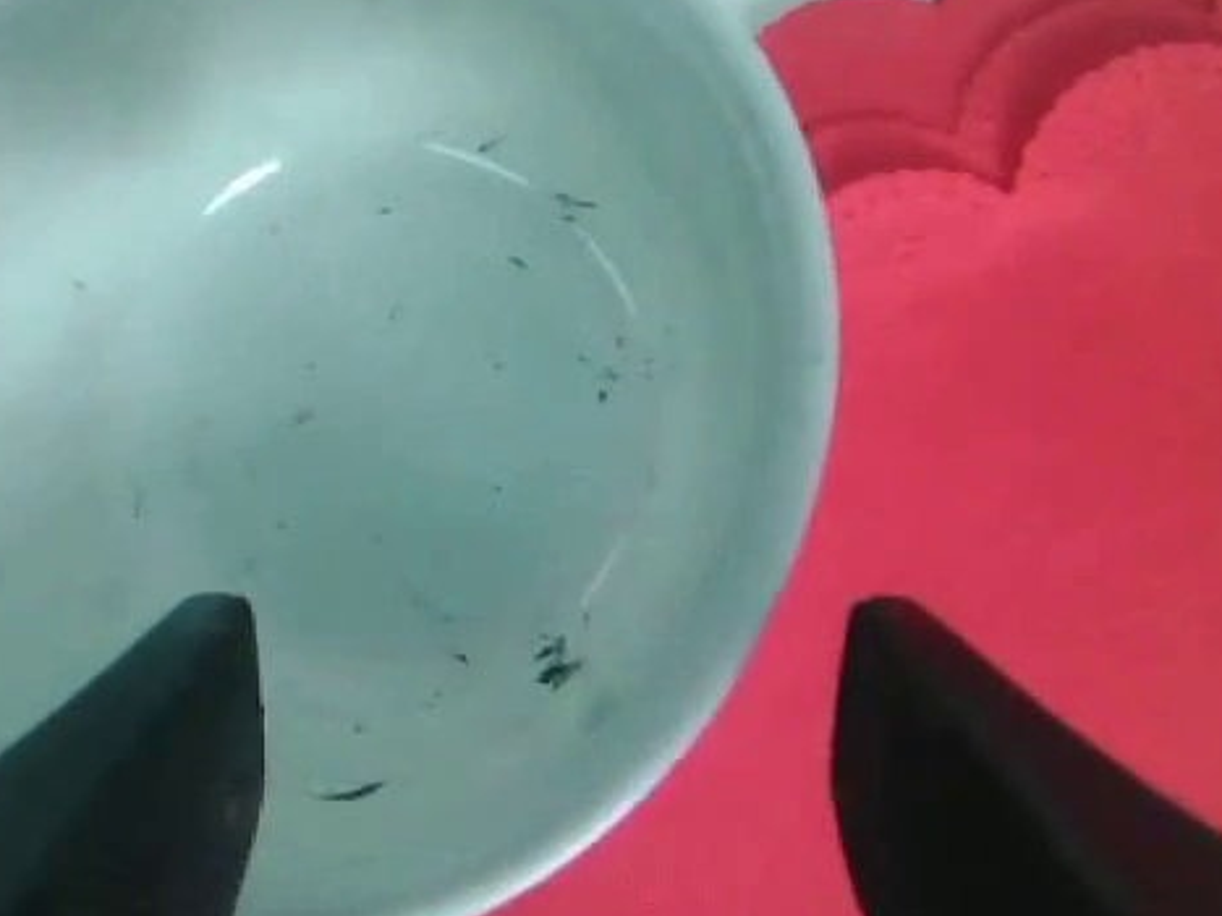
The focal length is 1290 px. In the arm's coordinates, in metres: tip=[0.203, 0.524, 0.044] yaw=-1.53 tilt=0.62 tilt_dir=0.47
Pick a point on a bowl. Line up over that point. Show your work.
Bowl: at (336, 257)
Where the gripper would land: (596, 685)
Error right in the image ~ -0.050 m
Error up in the image ~ 0.058 m
Image right, in the arm's axes = (cos(yaw), sin(yaw)) = (cos(-1.53), sin(-1.53)) = (0.041, -0.999)
Image up, in the arm's axes = (-sin(yaw), cos(yaw)) = (0.999, 0.041)
Move = error right * image right + error up * image up = -0.050 * (0.041, -0.999) + 0.058 * (0.999, 0.041) = (0.056, 0.052) m
New position = tip + move = (0.203, 0.524) + (0.056, 0.052) = (0.259, 0.576) m
Length of the move = sqrt(0.056**2 + 0.052**2) = 0.076 m
Lined up to begin with (within 0.02 m)? 0.076 >= 0.02, so no
